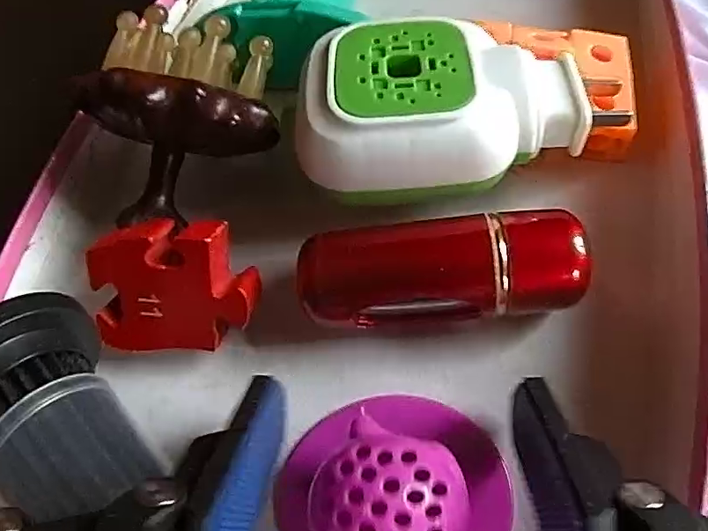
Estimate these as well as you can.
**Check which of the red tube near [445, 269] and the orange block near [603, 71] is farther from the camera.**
the orange block

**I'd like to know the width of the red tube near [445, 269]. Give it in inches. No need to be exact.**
1 in

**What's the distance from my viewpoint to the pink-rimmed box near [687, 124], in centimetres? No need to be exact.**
14 cm

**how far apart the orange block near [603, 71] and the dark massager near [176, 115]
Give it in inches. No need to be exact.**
5 in

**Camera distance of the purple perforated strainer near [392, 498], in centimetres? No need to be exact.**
9 cm

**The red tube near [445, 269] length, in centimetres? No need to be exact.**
7 cm

